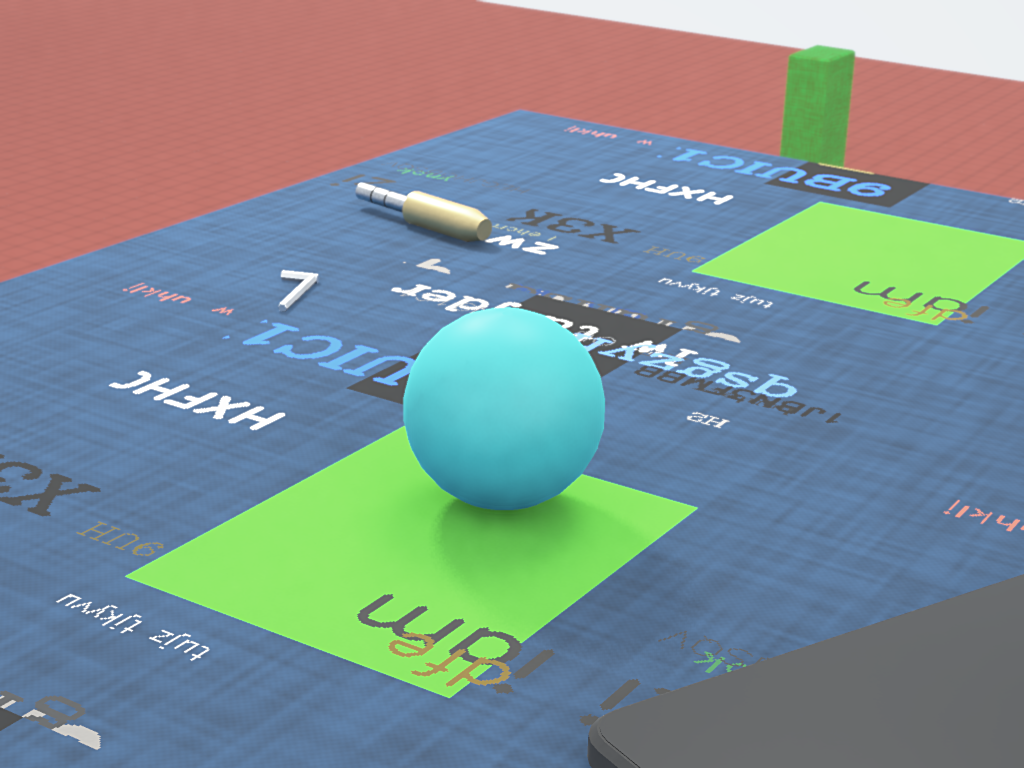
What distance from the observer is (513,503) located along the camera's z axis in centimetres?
44.2

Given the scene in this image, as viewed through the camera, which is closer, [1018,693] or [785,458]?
[1018,693]

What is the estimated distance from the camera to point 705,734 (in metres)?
0.349

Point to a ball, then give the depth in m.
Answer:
(504, 408), 0.427 m

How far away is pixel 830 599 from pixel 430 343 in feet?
0.372

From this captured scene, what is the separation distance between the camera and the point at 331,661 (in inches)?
15.16

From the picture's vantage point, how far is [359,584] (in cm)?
41.7

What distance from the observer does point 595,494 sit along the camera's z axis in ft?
1.530

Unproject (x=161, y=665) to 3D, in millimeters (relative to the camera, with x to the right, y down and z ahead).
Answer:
(-73, 59, 381)

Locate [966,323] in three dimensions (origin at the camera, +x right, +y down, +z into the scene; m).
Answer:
(0.149, -0.020, 0.598)

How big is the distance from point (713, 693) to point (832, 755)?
0.029 m

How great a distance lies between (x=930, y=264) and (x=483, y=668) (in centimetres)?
32.9

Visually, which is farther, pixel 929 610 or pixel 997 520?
pixel 997 520

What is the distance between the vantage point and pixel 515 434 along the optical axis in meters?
0.428

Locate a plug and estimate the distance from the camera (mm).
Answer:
[431,212], 665 mm

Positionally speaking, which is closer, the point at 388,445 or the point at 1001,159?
the point at 388,445

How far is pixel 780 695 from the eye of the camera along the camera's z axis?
363mm

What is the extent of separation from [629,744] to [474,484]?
106 millimetres

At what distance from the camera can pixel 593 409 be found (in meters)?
0.439
